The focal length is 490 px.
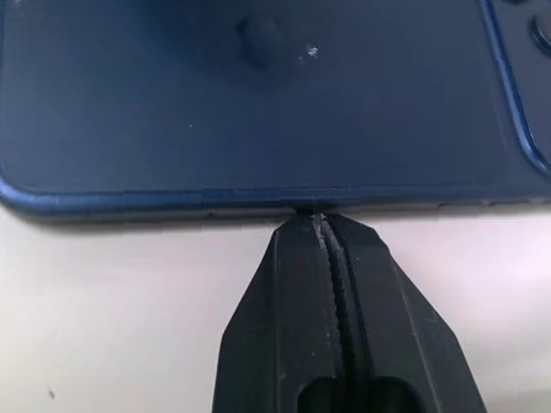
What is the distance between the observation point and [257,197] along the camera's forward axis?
8.9 cm

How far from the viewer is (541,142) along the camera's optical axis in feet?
0.359

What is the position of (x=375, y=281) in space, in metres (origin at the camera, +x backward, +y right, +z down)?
(-0.069, 0.014, 0.011)

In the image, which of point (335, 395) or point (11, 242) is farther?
point (11, 242)

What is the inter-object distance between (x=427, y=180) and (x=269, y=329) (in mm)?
52

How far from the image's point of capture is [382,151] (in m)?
0.098

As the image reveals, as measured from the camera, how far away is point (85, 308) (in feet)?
0.301

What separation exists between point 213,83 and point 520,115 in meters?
0.071

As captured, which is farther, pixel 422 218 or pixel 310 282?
pixel 422 218

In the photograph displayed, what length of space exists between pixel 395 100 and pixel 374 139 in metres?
0.011

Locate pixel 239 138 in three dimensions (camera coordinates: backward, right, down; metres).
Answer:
(-0.091, -0.007, -0.013)

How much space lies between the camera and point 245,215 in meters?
0.093

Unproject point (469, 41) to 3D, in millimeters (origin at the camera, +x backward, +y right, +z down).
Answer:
(-113, 46, -39)

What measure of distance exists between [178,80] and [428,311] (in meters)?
0.060

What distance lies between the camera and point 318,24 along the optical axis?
104 millimetres

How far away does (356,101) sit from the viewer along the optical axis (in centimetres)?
10.0

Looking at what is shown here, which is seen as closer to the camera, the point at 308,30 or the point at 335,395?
the point at 335,395

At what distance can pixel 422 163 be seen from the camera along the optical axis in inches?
3.92

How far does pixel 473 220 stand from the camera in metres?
0.109

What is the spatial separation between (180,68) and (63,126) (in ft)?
0.079

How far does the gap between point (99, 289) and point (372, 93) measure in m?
0.067
